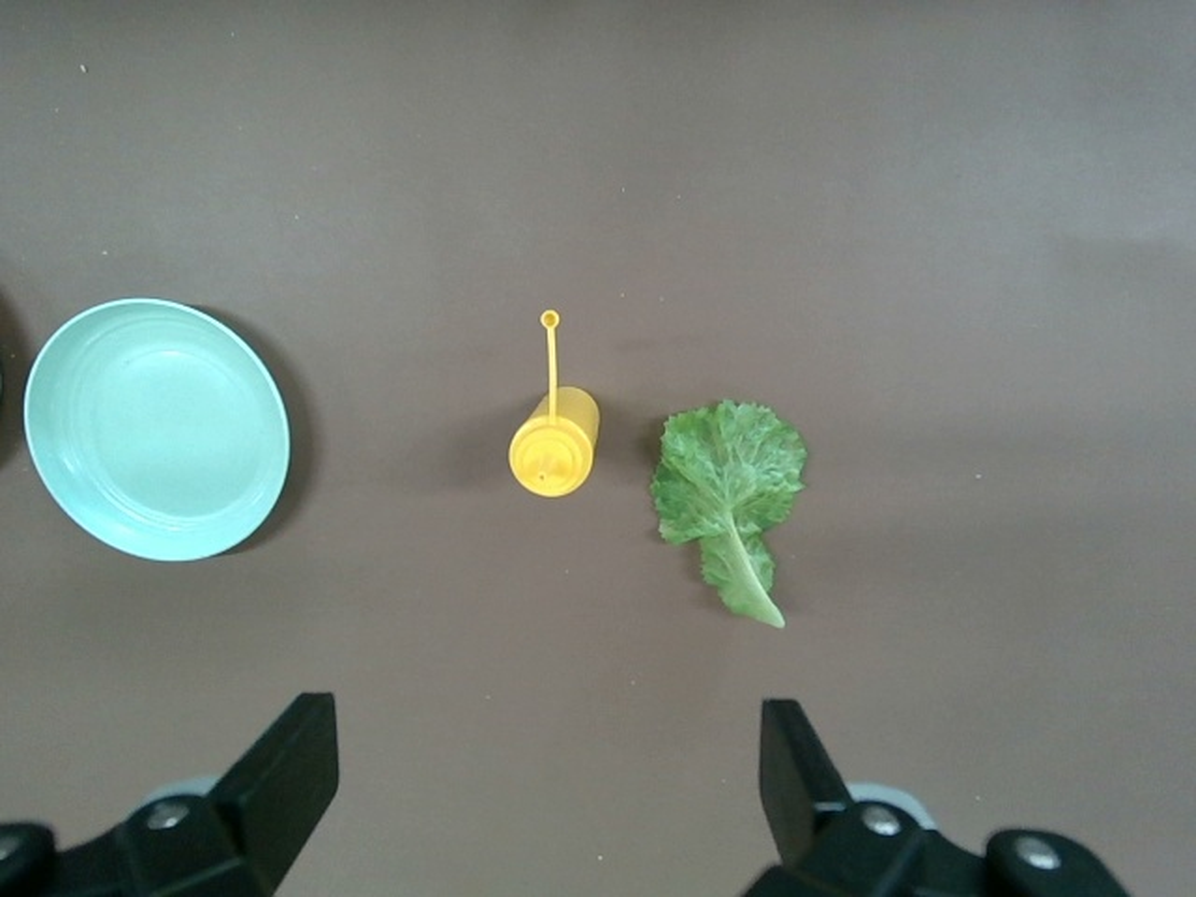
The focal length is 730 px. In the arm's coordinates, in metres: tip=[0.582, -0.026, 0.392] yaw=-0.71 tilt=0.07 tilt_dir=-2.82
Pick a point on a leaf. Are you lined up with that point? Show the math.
Leaf: pixel (733, 458)
Going straight down, the gripper lands at: (600, 441)
Gap right in the picture ≈ 0.099 m
Gap up in the picture ≈ -0.011 m
Picture right, in the arm's axes = (cos(yaw), sin(yaw)) = (cos(-0.71), sin(-0.71)) = (0.758, -0.652)
Picture up, in the arm's axes = (-sin(yaw), cos(yaw)) = (0.652, 0.758)
Move = gap right * picture right + gap up * picture up = 0.099 * (0.758, -0.652) + (-0.011) * (0.652, 0.758) = (0.068, -0.073) m
Target = tip + move = (0.582, -0.026) + (0.068, -0.073) = (0.650, -0.099) m
Distance to move = sqrt(0.068^2 + (-0.073)^2) = 0.100 m
Lined up (within 0.02 m)? 0.100 >= 0.02, so no
